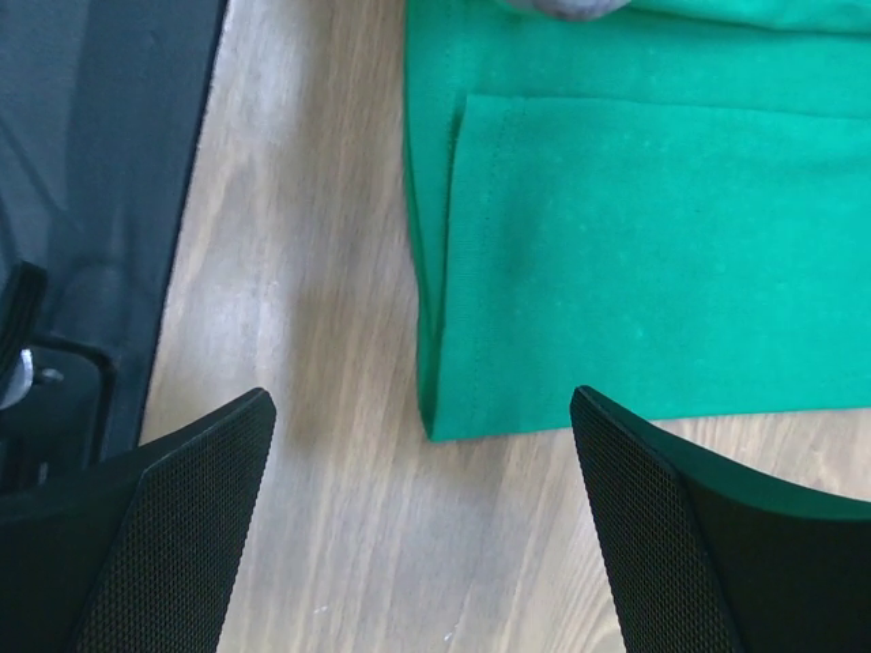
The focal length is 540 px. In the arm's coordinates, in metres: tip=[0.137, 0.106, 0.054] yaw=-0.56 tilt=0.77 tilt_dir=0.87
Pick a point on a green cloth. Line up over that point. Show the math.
Green cloth: pixel (640, 182)
Where the gripper would land: (409, 373)
Offset right in the picture ≈ 0.079 m
Offset up in the picture ≈ 0.065 m
Picture right, in the arm's axes = (cos(yaw), sin(yaw)) = (cos(-0.56), sin(-0.56)) = (0.847, -0.531)
Picture up, in the arm's axes = (-sin(yaw), cos(yaw)) = (0.531, 0.847)
Move = offset right * picture right + offset up * picture up = 0.079 * (0.847, -0.531) + 0.065 * (0.531, 0.847) = (0.101, 0.013) m
New position = tip + move = (0.137, 0.106) + (0.101, 0.013) = (0.238, 0.119) m
Distance to move = sqrt(0.101^2 + 0.013^2) = 0.102 m
Lined up to begin with (within 0.02 m)? 0.102 >= 0.02, so no
